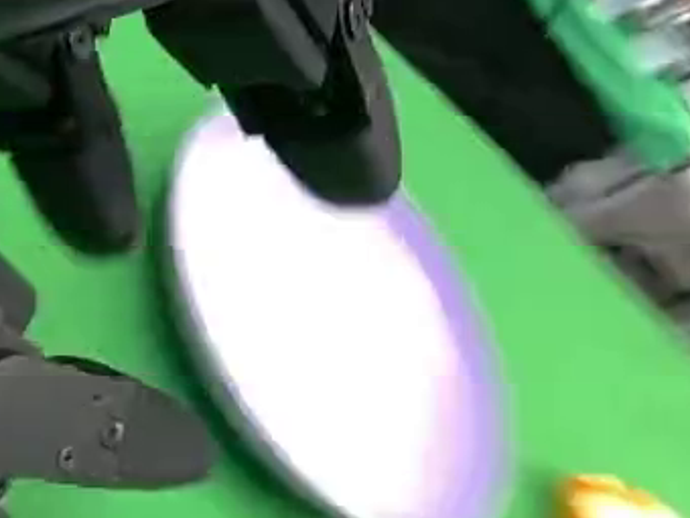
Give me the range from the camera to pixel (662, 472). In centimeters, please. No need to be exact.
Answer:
Roughly 60 centimeters.
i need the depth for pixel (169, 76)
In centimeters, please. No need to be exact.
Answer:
Roughly 37 centimeters.
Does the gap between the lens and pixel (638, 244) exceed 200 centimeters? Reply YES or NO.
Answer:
YES.
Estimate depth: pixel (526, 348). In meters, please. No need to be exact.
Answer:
Roughly 0.52 meters.
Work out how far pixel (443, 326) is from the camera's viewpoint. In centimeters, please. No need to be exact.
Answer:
Roughly 41 centimeters.
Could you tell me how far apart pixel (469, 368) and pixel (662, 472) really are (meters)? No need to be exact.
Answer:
Roughly 0.27 meters.
